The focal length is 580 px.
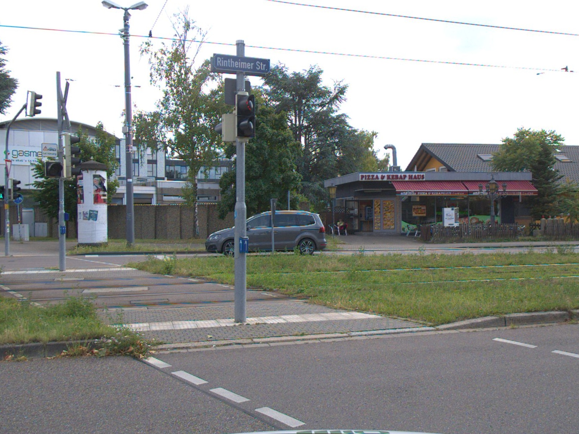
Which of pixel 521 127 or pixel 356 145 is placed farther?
pixel 356 145

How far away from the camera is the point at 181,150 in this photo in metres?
35.3

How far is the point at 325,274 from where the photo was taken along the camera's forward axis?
44.4 ft

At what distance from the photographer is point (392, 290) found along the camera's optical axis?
35.0 ft

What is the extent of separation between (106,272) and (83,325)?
9.34 m

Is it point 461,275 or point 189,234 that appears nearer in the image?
point 461,275

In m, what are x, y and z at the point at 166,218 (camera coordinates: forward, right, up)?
(41.22, -8.60, -0.09)

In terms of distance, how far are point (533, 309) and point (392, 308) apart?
197cm

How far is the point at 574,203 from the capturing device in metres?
35.0

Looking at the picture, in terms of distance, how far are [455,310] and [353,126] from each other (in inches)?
2237

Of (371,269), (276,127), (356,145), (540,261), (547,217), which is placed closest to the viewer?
(371,269)

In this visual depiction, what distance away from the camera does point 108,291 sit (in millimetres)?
12025

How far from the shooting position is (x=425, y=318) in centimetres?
794

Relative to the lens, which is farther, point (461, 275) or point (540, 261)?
point (540, 261)

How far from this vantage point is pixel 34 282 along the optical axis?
45.9ft

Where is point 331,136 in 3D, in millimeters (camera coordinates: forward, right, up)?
(62407, 4498, 8221)

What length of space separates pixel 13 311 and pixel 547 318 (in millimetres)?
7427

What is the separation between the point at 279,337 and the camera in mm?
7152

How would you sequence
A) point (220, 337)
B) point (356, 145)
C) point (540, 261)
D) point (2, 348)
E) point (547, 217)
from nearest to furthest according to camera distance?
1. point (2, 348)
2. point (220, 337)
3. point (540, 261)
4. point (547, 217)
5. point (356, 145)

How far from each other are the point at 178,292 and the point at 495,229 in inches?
1045

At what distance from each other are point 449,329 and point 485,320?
57 cm

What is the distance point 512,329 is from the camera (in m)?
7.39

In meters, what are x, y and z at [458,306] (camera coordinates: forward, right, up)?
(8.46, 2.47, -1.25)
